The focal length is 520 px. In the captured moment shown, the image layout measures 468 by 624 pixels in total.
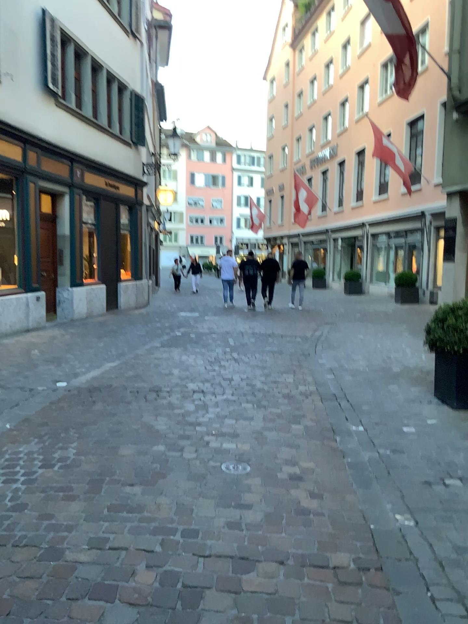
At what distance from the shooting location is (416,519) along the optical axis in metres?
2.76

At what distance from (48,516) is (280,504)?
1.20 metres

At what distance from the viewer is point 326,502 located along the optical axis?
2867mm

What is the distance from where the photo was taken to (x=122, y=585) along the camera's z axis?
6.70 feet

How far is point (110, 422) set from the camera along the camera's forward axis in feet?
13.9

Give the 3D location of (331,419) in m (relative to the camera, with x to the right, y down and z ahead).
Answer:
(0.84, 0.98, 4.45)

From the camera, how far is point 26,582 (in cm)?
207

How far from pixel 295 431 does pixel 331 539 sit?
5.27 feet

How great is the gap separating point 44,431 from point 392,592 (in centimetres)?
285

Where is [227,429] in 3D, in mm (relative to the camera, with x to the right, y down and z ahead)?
(-50, 969, 4066)

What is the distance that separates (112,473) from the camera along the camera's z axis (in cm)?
316

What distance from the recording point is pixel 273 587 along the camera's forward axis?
2.06 m

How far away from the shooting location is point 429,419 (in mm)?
4477

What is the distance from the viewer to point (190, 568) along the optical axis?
2.18 meters

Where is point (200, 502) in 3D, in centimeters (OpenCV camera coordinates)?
(-18, 106, 280)
